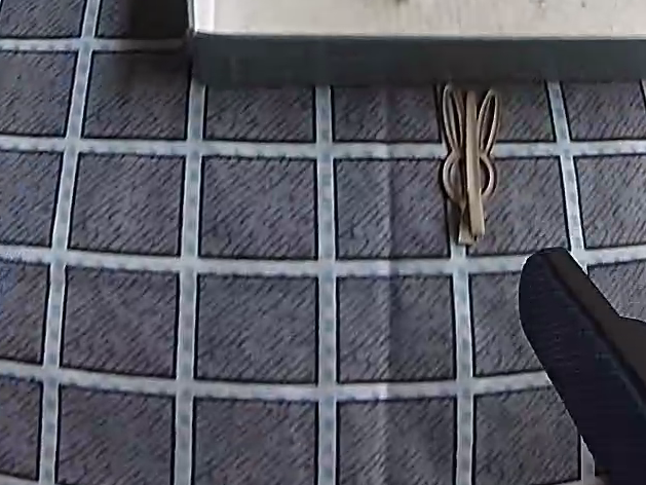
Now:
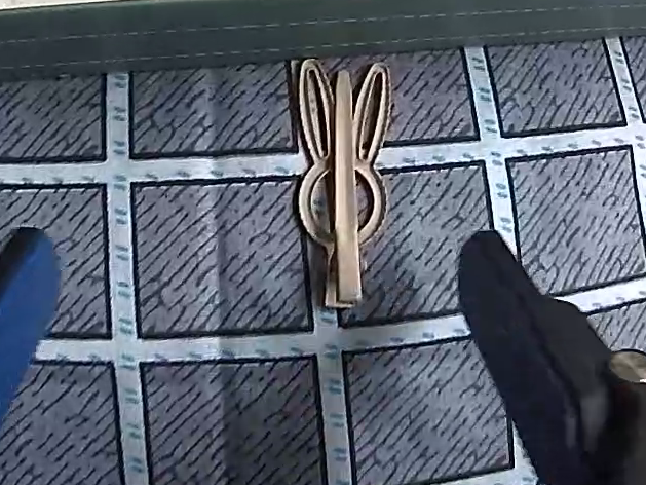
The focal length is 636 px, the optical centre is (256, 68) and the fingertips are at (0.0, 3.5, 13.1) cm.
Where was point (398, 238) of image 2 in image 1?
[504, 201]
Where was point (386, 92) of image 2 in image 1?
[497, 108]
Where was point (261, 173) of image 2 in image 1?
[418, 155]
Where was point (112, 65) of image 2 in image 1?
[320, 80]
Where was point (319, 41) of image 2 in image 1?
[455, 72]
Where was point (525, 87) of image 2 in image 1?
[586, 110]
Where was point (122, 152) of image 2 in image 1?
[327, 138]
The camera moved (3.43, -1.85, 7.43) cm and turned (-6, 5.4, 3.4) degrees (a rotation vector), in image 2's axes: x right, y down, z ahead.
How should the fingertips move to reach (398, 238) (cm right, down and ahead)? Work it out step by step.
Same point in image 1: (504, 201)
Lens distortion: significant, but it mostly cancels in the depth
With the camera's turn undone = (504, 201) rotated by (6, -5.4, -3.4) degrees = (439, 117)
Parallax in y = 117 - 238 = -121 px
Pixels from centre = 117 - 68 = 49 px
Depth = (focal length × move down - pixels from centre × move ahead) / parallax = (636 × (-1.85) - 49 × 7.43) / (-121) = (-1176.6 - 364.07) / (-121) = -1540.67 / (-121) = 12.7 cm
Right of the camera ≈ 3.0 cm
Down from the camera ≈ 3.5 cm
Offset = (right, down, depth) - fingertips = (3.0, 3.5, 12.7) - (0.0, 3.5, 13.1) = (3.0, 0.0, -0.4) cm
Is that point where the fingertips would close? maybe
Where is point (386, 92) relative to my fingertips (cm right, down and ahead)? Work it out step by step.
Same point in image 1: (497, 108)
Lens distortion: small
With the camera's turn undone = (497, 108) rotated by (6, -5.4, -3.4) degrees = (431, 29)
Parallax in y = 29 - 92 = -63 px
Pixels from centre = 29 - 68 = -39 px
Depth = (focal length × move down - pixels from centre × move ahead) / parallax = (636 × (-1.85) - (-39) × 7.43) / (-63) = (-1176.6 - (-289.77)) / (-63) = -886.83 / (-63) = 14.1 cm
Right of the camera = (x - centre x) × depth / focal length = (386 - 256) × 14.1 / 636 = 2.9 cm
Down from the camera = (y - centre y) × depth / focal length = (92 - 68) × 14.1 / 636 = 0.5 cm
Offset = (right, down, depth) - fingertips = (2.9, 0.5, 14.1) - (0.0, 3.5, 13.1) = (2.9, -3.0, 1.0) cm
Is that point where the fingertips would close? no
